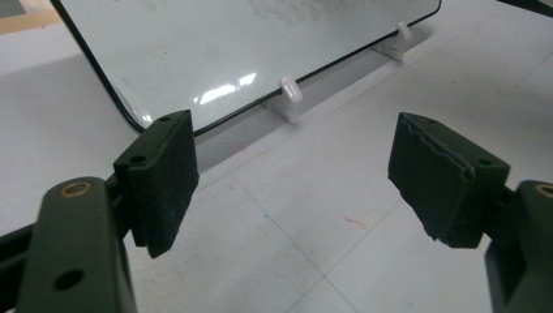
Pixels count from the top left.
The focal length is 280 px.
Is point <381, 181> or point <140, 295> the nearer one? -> point <140, 295>
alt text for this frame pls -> Two dark gripper fingers open above a pale surface, with a glossy dark-edged panel held by white clips behind them.
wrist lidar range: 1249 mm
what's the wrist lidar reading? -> 1249 mm
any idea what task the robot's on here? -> Unclear, gripper is open and empty
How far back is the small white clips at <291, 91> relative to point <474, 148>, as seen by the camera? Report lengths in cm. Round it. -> Approximately 14 cm.
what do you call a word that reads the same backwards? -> It's called a palindrome.
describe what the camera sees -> An open black gripper faces a pale tiled surface with a small reddish mark, and a shiny white panel with a dark rim sits at the top.
